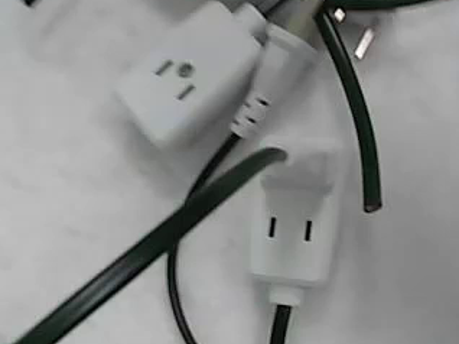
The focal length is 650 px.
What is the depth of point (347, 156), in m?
0.229
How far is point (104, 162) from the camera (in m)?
0.251
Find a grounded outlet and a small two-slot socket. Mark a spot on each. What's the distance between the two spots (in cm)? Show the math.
Grounded outlet: at (189, 72), depth ~ 22.6 cm
Small two-slot socket: at (296, 217), depth ~ 23.0 cm
Difference across the image ~ 6.2 cm
Depth difference = 23.0 - 22.6 = 0.4 cm
Straight-line distance = sqrt(difference across the image**2 + depth difference**2) = sqrt(6.2**2 + 0.4**2) = 6.2 cm
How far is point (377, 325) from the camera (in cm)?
22.5
